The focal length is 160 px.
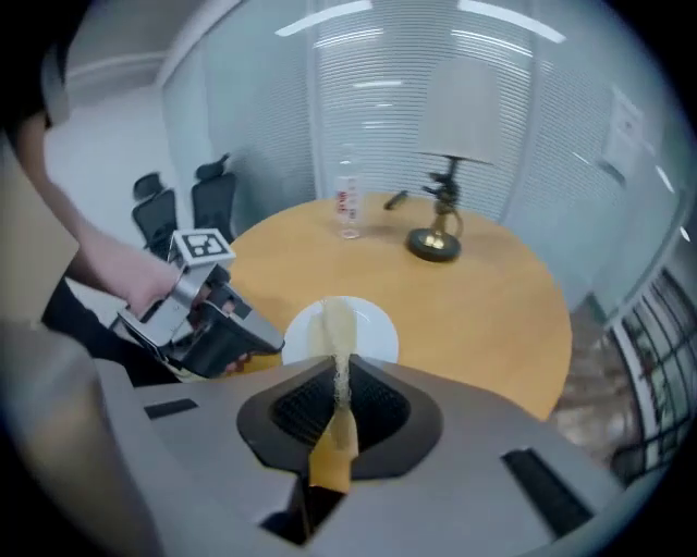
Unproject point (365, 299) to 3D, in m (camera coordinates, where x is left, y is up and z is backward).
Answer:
(-0.028, -0.042, -0.270)

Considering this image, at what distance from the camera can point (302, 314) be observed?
24.7 centimetres

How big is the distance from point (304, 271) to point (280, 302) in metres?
0.090

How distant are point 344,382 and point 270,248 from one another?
421mm

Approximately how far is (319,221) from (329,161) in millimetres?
554

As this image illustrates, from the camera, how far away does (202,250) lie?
15.9 cm

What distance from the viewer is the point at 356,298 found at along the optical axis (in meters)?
0.270

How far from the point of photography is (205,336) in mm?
150

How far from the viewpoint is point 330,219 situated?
0.560m

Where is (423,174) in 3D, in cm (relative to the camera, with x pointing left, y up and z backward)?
(-37.0, 49.9, -70.4)

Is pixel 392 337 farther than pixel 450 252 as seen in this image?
No

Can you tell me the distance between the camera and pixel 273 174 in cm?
102.0

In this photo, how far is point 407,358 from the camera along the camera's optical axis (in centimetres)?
19.0

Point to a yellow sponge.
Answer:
(338, 325)

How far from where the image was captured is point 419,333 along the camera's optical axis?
0.704 feet

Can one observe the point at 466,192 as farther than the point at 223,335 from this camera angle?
Yes

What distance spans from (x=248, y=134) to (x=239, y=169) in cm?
31.4

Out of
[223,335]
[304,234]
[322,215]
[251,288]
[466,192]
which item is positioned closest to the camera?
[223,335]
